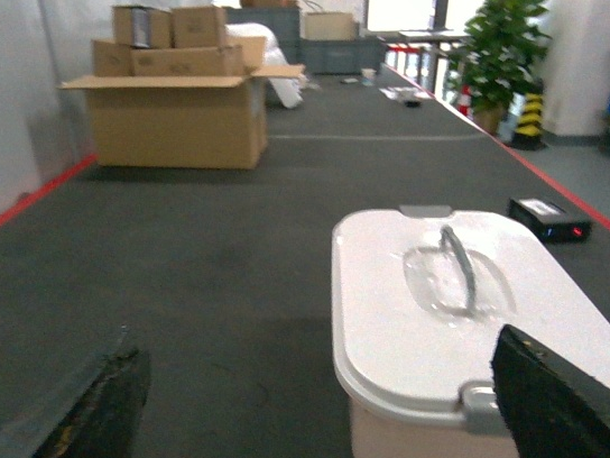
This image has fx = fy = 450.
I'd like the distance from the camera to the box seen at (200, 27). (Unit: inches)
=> 45.8 in
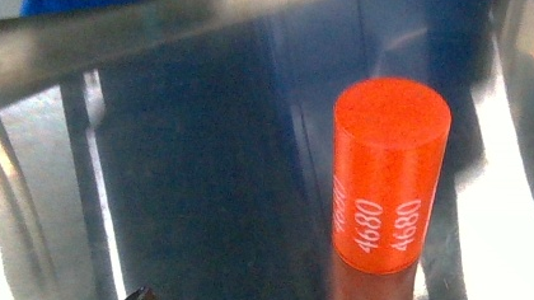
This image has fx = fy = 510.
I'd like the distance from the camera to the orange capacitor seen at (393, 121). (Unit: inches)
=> 8.3 in
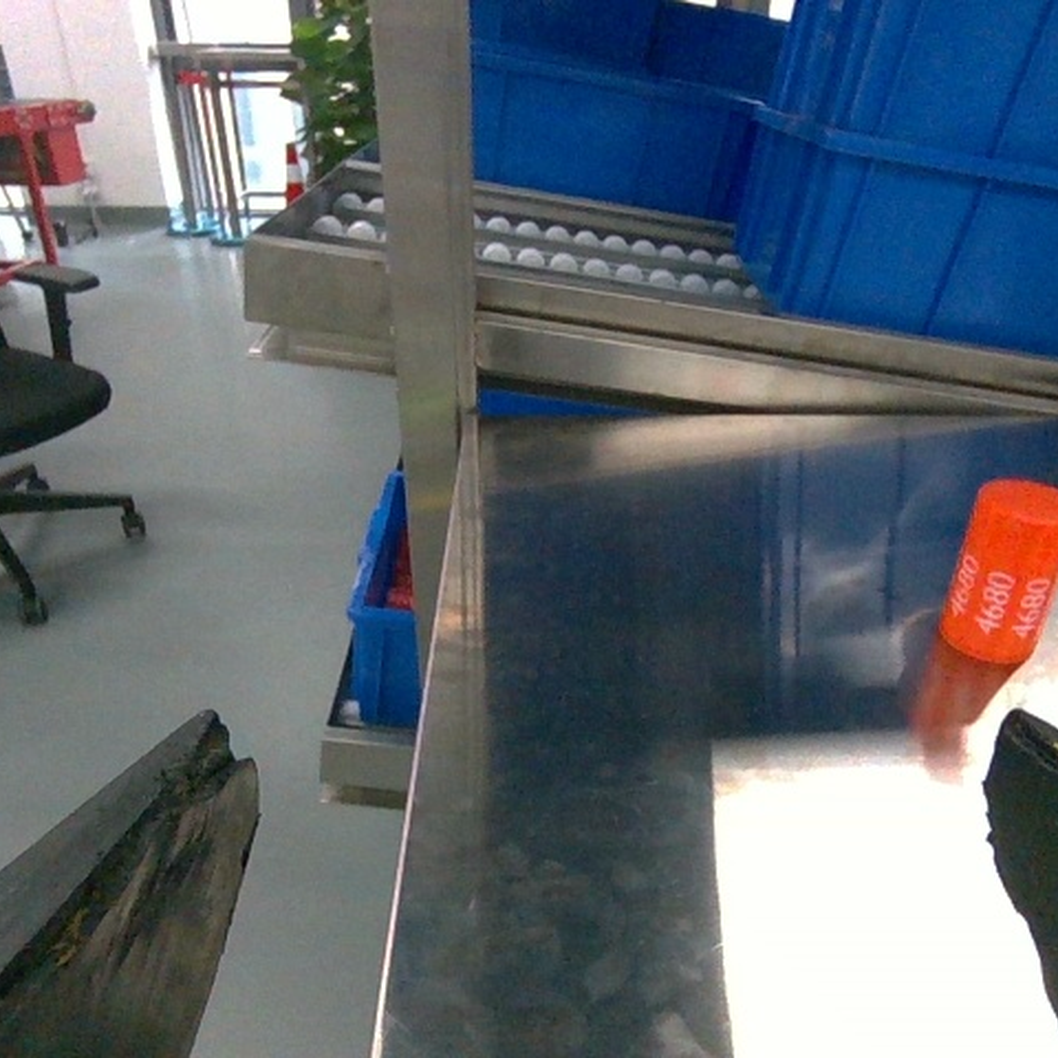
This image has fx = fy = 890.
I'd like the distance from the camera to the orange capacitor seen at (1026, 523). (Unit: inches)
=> 16.2 in
